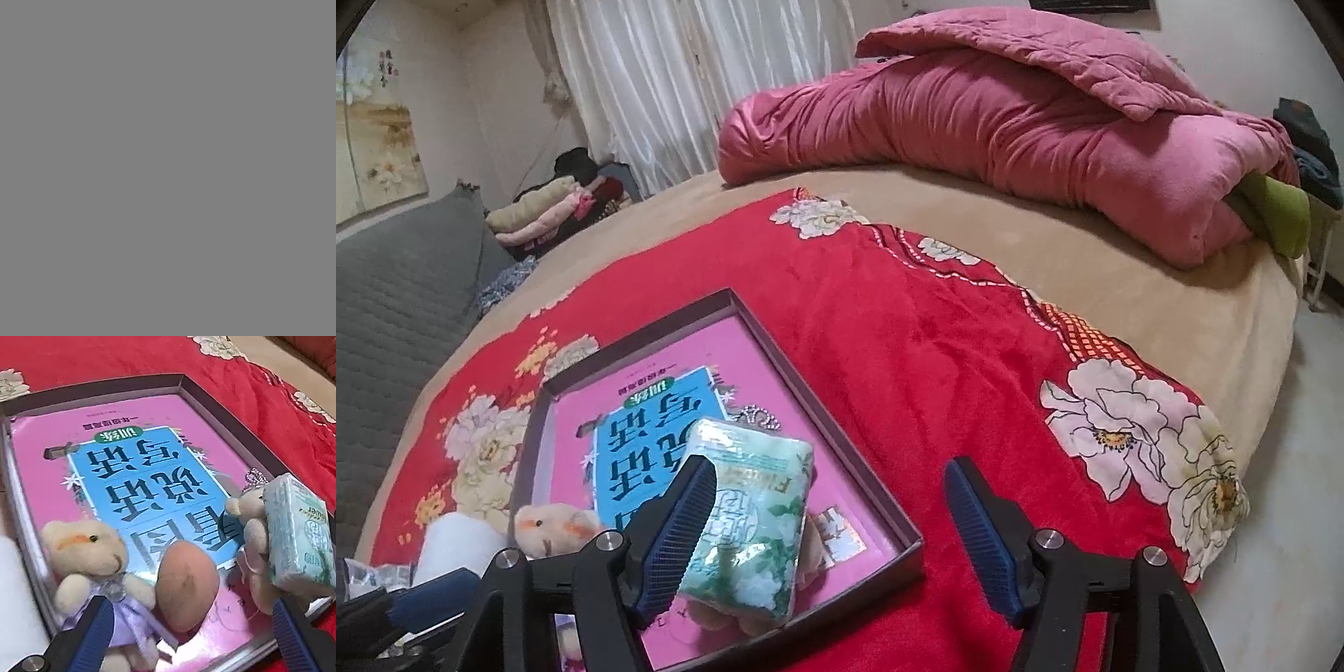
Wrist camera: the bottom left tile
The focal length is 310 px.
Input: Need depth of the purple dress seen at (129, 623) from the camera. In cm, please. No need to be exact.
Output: Approx. 15 cm
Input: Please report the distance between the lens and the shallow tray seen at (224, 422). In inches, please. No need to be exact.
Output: Approx. 13 in
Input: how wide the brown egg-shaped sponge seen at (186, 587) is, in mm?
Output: Approx. 35 mm
